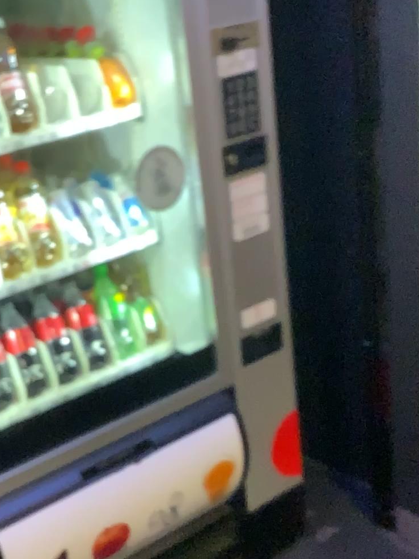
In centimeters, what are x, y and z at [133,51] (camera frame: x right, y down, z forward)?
(-15, -46, 187)

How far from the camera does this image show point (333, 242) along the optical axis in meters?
2.28

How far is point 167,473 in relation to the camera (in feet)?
5.98

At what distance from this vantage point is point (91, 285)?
7.09 ft

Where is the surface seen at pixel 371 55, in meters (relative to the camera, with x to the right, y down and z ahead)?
(0.33, -0.45, 1.90)

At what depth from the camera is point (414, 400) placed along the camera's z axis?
2036mm

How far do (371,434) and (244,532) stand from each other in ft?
1.33

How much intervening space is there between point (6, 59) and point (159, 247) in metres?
0.51

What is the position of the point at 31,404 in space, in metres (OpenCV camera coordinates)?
(-0.37, 0.26, 1.86)

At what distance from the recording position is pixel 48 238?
1861mm

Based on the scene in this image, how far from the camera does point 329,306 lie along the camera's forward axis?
92.7 inches

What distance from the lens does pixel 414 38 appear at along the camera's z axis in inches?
72.0

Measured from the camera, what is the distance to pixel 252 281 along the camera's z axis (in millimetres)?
1950

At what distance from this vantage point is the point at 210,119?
1.82 meters
